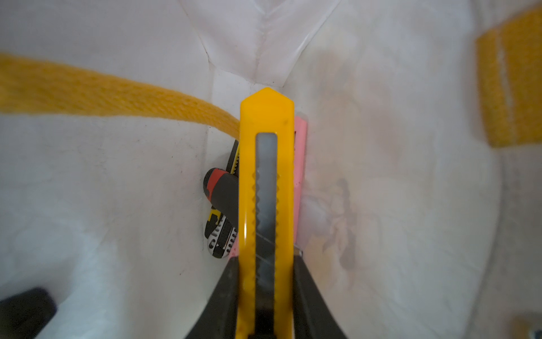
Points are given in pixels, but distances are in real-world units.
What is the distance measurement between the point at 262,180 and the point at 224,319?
47mm

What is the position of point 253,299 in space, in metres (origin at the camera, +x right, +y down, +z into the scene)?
(-0.005, 0.053, 0.078)

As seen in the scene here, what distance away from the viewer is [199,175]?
194mm

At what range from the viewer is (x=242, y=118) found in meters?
0.084

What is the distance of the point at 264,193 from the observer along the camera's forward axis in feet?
0.278

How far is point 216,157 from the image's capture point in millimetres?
214

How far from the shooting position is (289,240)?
0.084m

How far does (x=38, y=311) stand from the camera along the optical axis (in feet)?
0.213

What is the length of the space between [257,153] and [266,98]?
0.023 m

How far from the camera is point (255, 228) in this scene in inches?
3.32

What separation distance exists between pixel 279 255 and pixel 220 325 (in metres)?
0.032

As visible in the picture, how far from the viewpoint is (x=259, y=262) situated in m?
0.081

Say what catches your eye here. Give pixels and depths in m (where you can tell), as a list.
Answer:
- yellow art knife (267,176): 0.084 m
- pink knife (300,176)
- yellow handle strap (117,96)

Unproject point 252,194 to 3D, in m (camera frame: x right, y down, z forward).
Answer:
(-0.005, 0.013, 0.085)
